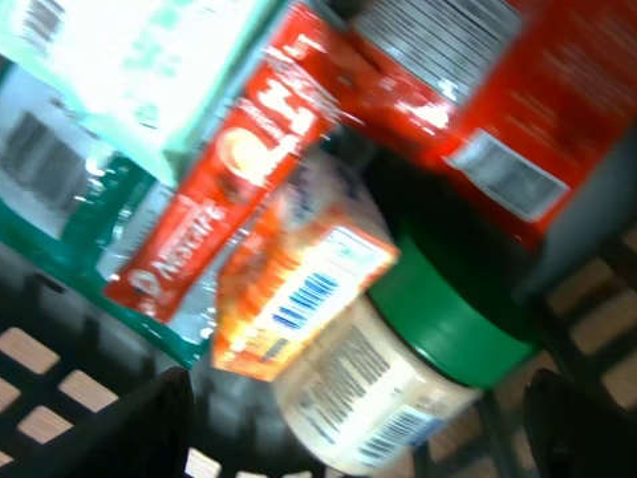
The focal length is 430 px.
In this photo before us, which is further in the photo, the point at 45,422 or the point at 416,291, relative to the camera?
the point at 45,422

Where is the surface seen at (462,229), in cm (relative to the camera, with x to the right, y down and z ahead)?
(6.0, -0.4, 17.5)

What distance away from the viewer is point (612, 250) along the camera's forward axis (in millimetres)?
155

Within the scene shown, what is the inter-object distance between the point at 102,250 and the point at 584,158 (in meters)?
0.202

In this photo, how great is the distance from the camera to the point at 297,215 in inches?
5.58

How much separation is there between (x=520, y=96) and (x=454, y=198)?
49mm

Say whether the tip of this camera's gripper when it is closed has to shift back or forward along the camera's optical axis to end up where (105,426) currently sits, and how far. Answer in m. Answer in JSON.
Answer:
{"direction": "back", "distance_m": 0.023}

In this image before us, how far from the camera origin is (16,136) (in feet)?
0.617

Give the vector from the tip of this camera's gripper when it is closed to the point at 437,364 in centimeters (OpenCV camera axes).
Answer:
(3.1, 0.6, 3.9)

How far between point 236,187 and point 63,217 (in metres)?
0.090

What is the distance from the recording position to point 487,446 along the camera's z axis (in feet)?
0.483

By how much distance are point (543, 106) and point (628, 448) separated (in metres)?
0.108

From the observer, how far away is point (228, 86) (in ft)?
0.492

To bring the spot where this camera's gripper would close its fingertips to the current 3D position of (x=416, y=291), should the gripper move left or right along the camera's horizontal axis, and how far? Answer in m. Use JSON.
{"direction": "right", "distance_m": 0.024}

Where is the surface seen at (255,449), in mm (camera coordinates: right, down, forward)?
(-34, 116, 240)

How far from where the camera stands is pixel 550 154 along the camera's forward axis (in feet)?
0.461

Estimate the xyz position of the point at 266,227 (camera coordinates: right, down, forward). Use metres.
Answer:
(-0.018, -0.004, 0.156)

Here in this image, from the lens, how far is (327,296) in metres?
0.140

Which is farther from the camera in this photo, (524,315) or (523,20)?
(524,315)

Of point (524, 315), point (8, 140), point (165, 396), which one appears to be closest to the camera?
point (165, 396)

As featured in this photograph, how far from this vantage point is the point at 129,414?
78 mm

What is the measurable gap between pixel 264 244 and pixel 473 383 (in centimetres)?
8.4

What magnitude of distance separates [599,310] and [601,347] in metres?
0.015

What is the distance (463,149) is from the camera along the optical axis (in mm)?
143

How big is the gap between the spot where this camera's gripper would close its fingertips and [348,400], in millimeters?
54

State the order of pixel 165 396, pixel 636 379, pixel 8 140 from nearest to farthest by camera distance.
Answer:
1. pixel 165 396
2. pixel 636 379
3. pixel 8 140

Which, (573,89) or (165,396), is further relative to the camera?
(573,89)
